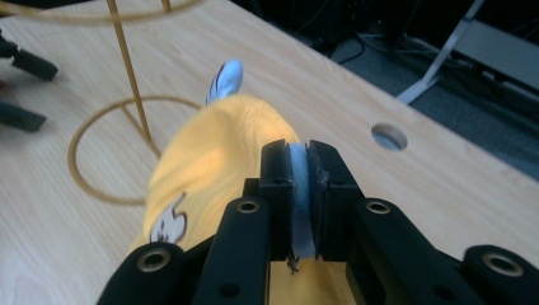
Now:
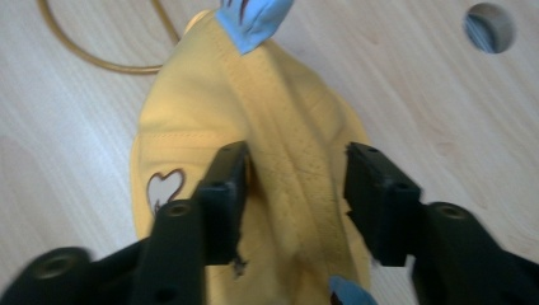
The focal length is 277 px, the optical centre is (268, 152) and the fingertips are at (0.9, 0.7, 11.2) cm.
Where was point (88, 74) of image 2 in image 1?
[104, 210]
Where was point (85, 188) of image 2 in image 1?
out of view
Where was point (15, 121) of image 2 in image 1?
[34, 260]
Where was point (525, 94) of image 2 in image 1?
[432, 172]
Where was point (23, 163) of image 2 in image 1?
[36, 298]
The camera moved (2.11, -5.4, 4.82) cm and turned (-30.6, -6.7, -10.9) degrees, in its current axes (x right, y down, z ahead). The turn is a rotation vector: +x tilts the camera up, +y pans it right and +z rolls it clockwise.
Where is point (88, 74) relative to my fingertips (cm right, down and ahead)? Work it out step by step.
Match in image 1: (104, 210)
Lens distortion: small
Without the rotation = (104, 210) rotated by (30.6, 6.7, 10.9) degrees = (143, 30)
Disparity in x = 143 - 88 = 55 px
Pixels from centre = 143 - 268 = -125 px
Depth = (focal length * move right - pixels from centre * move ahead) / disparity = (277 * 2.11 - (-125) * 4.82) / 55 = (584.47 - (-602.5)) / 55 = 1186.97 / 55 = 21.6 cm
Right of the camera ≈ -14.2 cm
Down from the camera ≈ -6.1 cm
Offset = (right, down, depth) - fingertips = (-14.2, -6.1, 21.6) - (0.9, 0.7, 11.2) = (-15.1, -6.8, 10.4) cm
Is that point where the fingertips would close? no
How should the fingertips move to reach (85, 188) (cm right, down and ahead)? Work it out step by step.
Match in image 1: out of view, so can't triangulate
Depth by eye ≈ 19.9 cm
Right of the camera ≈ -13.3 cm
Down from the camera ≈ 2.7 cm
Offset = (right, down, depth) - fingertips = (-13.3, 2.7, 19.9) - (0.9, 0.7, 11.2) = (-14.2, 2.0, 8.7) cm
Is that point where the fingertips would close? no
